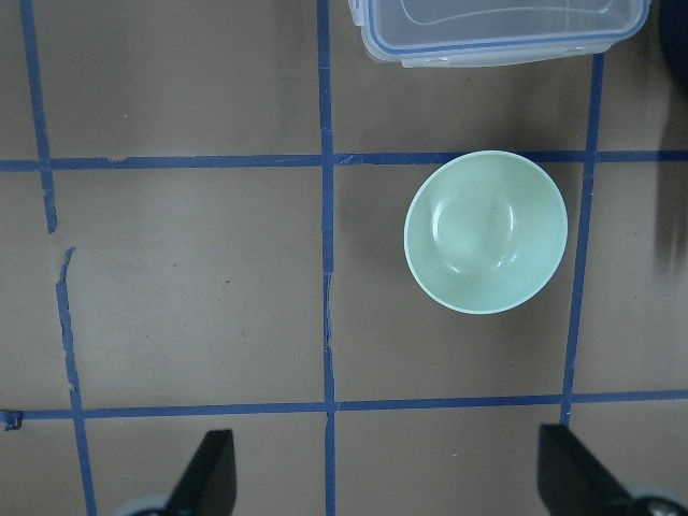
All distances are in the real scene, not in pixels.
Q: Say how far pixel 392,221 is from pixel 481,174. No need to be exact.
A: approx. 0.09 m
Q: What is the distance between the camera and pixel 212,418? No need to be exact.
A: approx. 0.49 m
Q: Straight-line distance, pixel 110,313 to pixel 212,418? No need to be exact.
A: approx. 0.14 m
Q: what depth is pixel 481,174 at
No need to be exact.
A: approx. 0.44 m
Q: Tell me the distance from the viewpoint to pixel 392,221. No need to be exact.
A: approx. 0.46 m
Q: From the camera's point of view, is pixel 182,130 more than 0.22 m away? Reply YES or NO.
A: YES
